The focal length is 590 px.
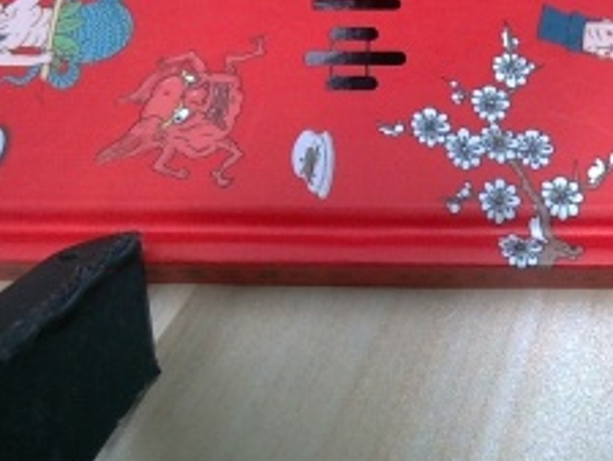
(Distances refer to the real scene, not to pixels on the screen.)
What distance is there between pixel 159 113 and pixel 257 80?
1.7 centimetres

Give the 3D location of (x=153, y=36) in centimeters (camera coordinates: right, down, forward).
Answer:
(-2.6, -3.4, 10.6)

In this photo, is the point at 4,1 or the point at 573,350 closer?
the point at 573,350

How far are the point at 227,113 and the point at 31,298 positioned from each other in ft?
0.14

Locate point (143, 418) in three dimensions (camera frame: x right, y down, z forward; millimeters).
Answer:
(-25, 29, 97)

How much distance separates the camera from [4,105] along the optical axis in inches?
4.09

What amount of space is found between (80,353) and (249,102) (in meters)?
0.05

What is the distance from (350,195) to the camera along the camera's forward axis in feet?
0.32

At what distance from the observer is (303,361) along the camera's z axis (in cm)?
9.7

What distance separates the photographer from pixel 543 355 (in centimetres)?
9.3

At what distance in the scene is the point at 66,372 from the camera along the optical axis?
0.219ft

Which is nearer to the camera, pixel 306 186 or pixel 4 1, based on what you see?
pixel 306 186

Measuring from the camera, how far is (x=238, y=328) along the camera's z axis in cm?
10.1

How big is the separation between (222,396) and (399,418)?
0.03m

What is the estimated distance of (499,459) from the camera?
3.44 inches

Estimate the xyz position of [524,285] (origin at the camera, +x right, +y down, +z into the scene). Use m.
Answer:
(0.037, 0.009, 0.096)

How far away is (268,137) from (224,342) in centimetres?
3.4

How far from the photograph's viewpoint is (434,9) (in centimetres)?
11.1

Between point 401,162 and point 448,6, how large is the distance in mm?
36

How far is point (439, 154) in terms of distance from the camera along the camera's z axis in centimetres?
9.9

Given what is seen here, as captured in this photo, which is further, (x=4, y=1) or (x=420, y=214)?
(x=4, y=1)
